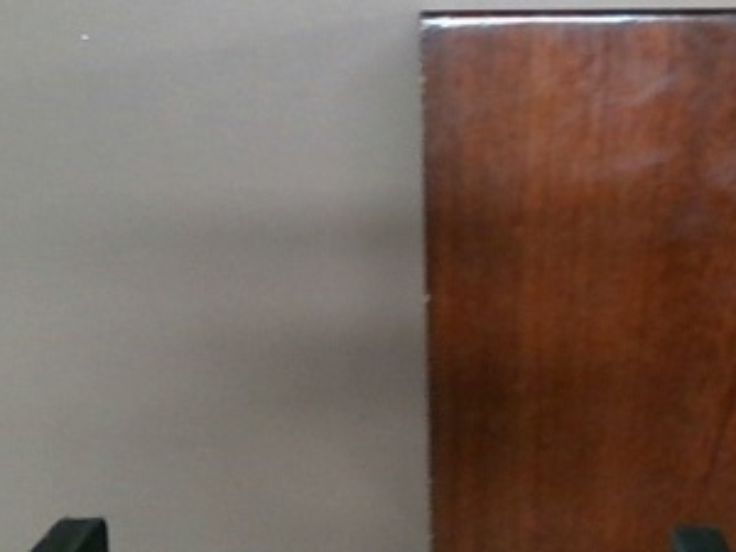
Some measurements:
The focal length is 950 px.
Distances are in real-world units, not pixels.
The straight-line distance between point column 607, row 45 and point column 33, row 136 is 0.377 m.
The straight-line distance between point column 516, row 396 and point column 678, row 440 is 0.071 m.
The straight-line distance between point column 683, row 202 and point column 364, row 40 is 0.257 m.
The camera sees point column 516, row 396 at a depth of 0.391 m.
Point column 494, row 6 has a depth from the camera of 0.550 m.
